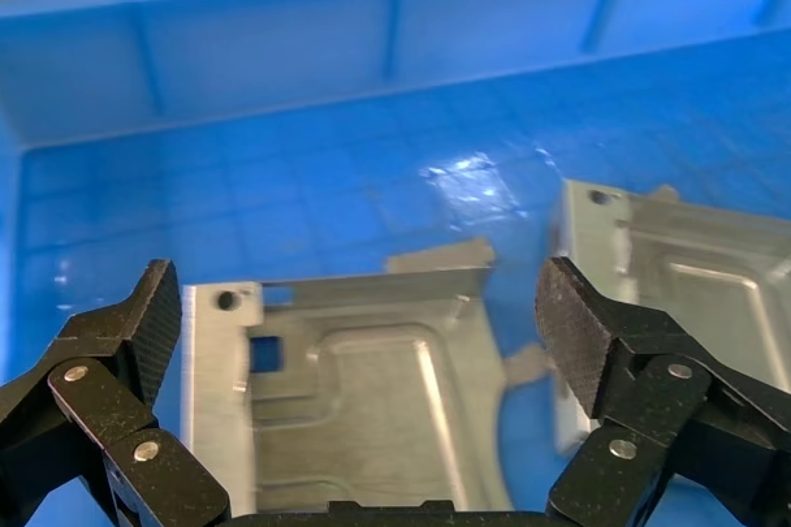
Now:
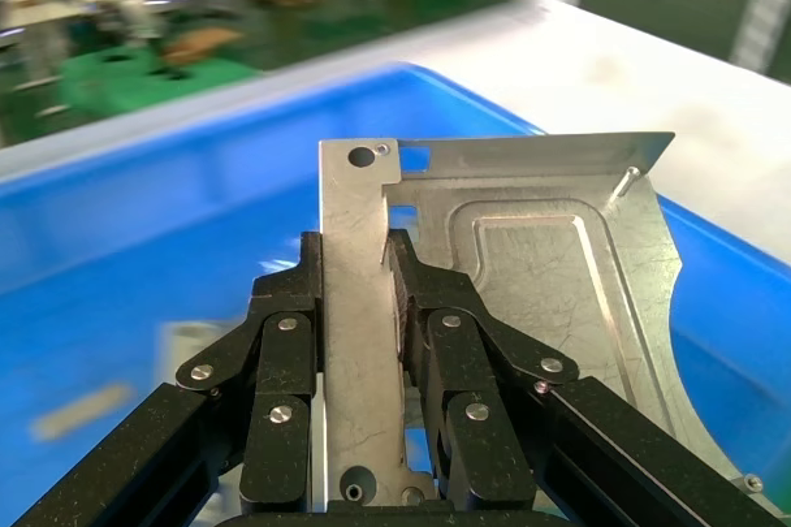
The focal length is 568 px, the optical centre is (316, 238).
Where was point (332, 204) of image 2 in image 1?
moved
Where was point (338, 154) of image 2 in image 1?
moved
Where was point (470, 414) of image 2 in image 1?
on the gripper
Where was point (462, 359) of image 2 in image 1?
on the gripper
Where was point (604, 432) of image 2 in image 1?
on the gripper
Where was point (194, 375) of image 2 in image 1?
on the gripper
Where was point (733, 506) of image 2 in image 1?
on the gripper
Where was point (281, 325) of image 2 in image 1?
on the gripper
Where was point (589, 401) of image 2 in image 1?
on the gripper
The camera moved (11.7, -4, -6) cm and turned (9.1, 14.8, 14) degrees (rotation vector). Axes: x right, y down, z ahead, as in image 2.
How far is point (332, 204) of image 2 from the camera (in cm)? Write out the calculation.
In image 1: it moved, so can't triangulate
Depth ≈ 16.5 cm
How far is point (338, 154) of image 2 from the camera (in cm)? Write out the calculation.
In image 1: it moved, so can't triangulate
Depth ≈ 17.3 cm
